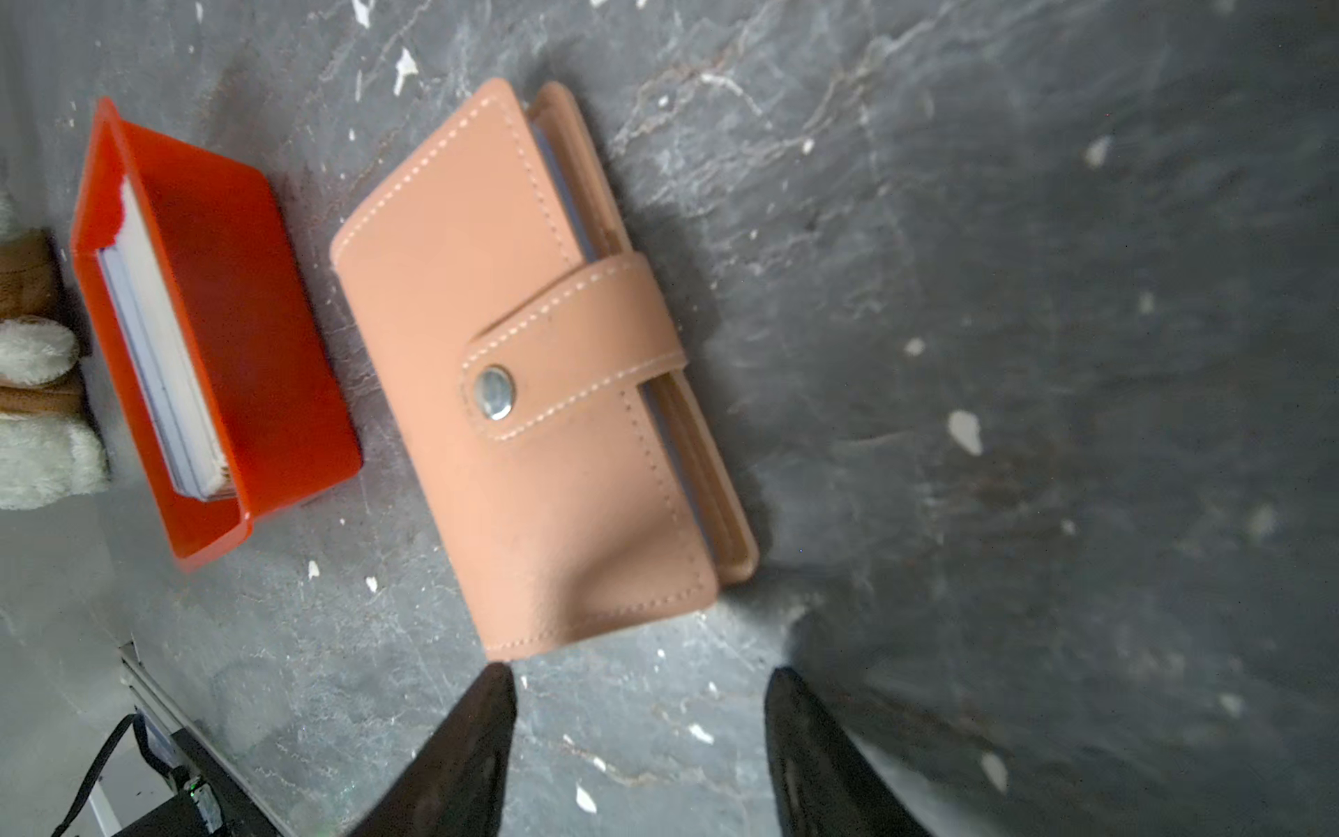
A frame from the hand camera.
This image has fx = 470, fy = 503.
Quick question, how long is the pinkish-tan leather-look card holder (mm)?
about 103 mm
I'd like to know which is nearer the camera: the pinkish-tan leather-look card holder or the orange tray.
the pinkish-tan leather-look card holder
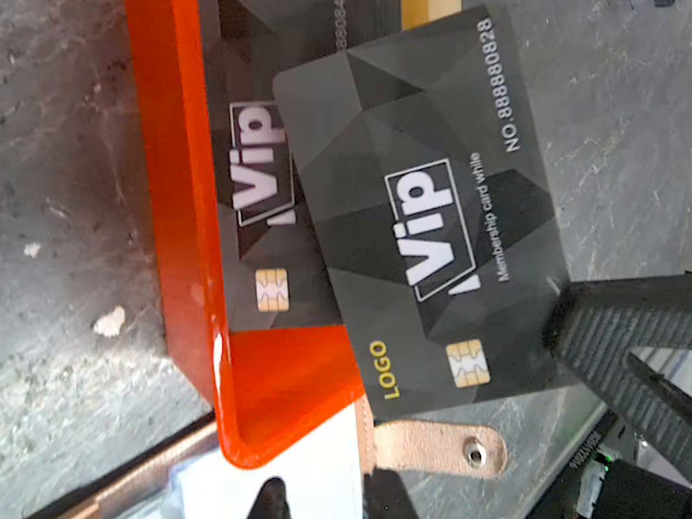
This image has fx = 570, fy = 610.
Quick question, how long is the card at (410,112) (mm)?
about 84 mm
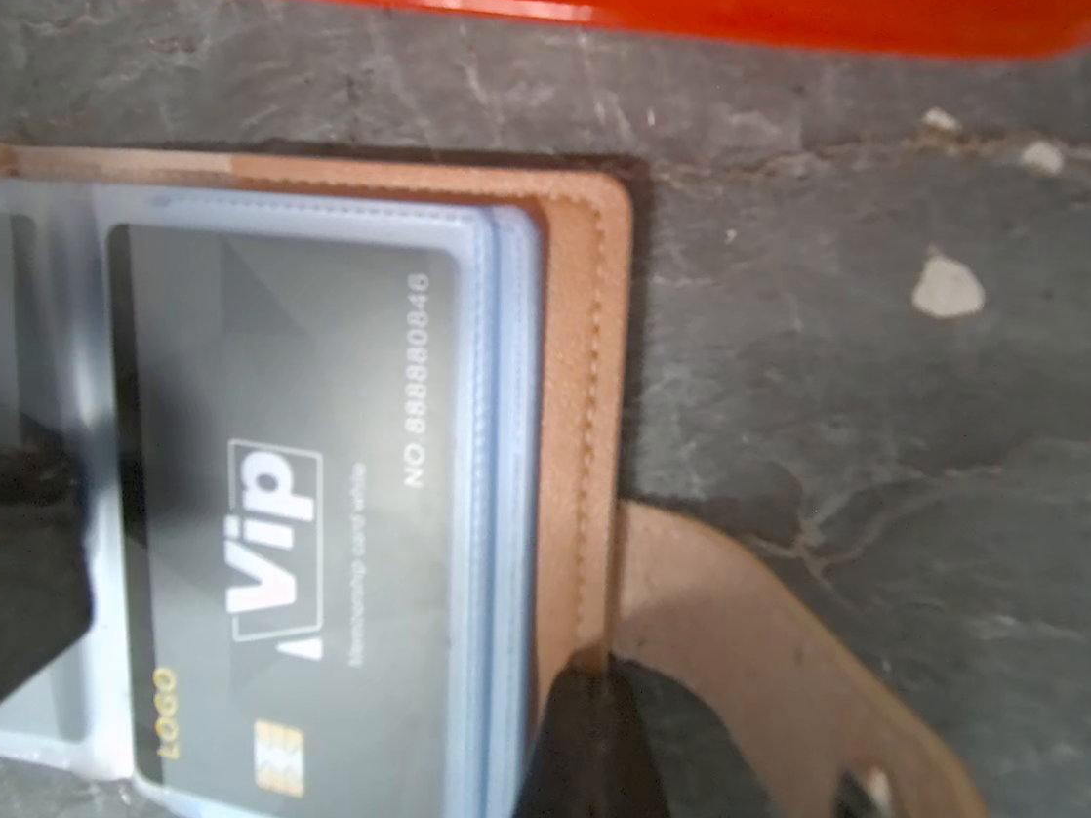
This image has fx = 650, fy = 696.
Quick question, how long is the black VIP card (mm)?
about 85 mm
